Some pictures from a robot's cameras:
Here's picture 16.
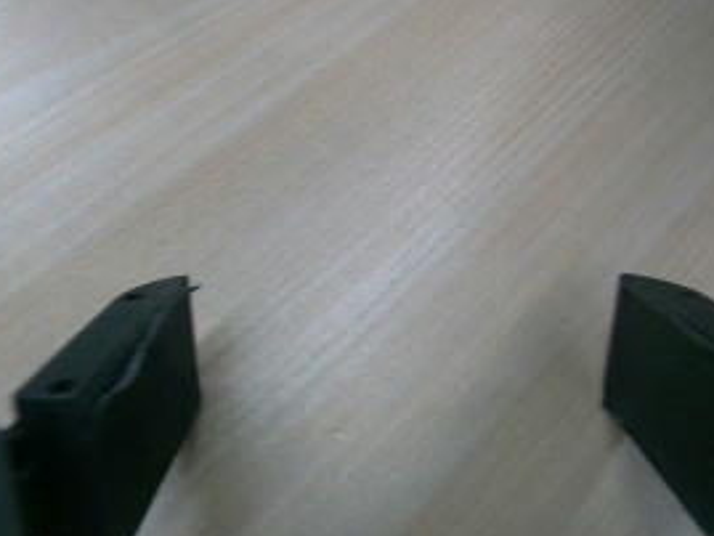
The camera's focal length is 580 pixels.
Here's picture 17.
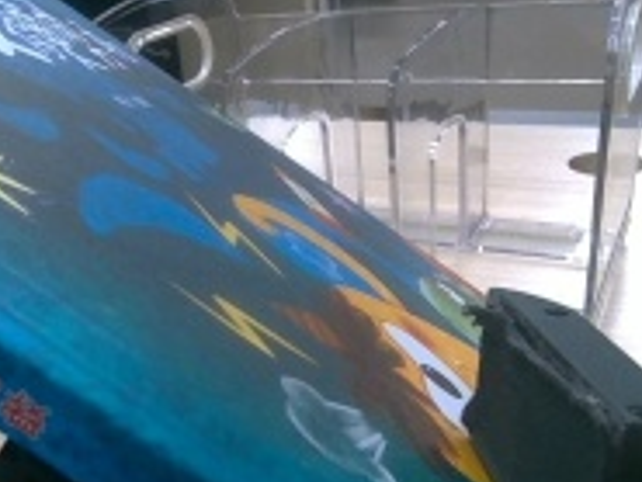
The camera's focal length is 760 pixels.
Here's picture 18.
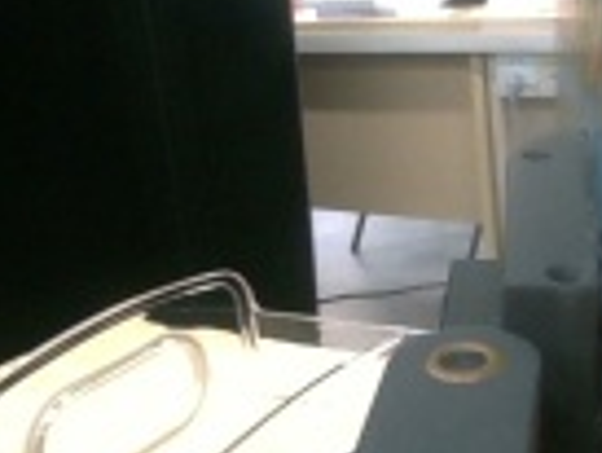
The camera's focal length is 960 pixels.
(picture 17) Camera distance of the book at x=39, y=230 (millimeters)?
79 mm
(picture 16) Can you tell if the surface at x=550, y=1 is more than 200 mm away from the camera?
no
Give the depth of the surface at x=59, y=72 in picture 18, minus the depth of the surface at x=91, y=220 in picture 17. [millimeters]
1595 mm
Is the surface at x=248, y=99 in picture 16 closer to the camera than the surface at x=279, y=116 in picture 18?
yes
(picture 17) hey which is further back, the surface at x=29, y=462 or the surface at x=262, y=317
the surface at x=262, y=317
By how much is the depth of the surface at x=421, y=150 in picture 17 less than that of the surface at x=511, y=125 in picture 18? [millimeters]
1385 mm
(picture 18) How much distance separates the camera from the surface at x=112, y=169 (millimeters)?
1752 mm
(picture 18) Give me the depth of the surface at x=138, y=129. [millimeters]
1684 mm
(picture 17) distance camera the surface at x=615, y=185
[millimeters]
326 mm
